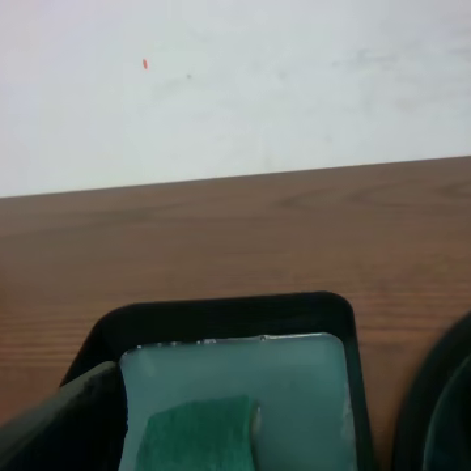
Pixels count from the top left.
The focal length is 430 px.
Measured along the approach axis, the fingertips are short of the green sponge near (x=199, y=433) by 0.09 m.
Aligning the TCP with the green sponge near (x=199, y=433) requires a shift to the left.
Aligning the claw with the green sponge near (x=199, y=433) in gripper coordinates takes 0.05 m to the left and 0.13 m down.
